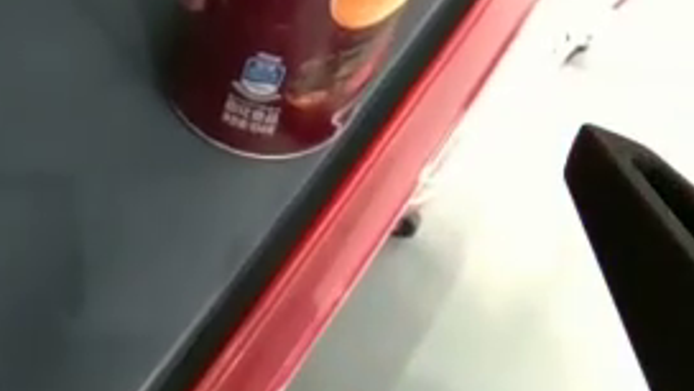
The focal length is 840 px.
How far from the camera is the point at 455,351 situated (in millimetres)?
1296

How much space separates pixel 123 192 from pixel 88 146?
0.063ft

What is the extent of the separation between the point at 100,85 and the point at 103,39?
0.73 inches

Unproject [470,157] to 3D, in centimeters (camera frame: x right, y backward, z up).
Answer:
(20.2, -148.3, 6.4)

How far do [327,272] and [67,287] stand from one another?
0.270ft

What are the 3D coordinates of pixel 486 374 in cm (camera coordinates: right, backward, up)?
(19.8, -129.7, -26.5)

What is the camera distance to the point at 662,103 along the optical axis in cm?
168.1

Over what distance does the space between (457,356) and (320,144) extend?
1071 millimetres

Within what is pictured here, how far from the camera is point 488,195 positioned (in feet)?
4.781

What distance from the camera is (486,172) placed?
1.481 meters

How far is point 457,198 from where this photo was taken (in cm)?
143.1

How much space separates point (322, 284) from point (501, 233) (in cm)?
119.3

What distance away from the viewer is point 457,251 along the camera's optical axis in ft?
4.533

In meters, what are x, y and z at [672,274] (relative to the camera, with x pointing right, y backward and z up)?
(0.038, -0.110, -0.010)

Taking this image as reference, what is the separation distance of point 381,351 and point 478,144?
43.8 centimetres

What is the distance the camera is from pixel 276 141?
25.5 cm

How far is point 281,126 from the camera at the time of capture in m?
0.248

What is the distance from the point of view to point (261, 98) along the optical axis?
0.775 feet
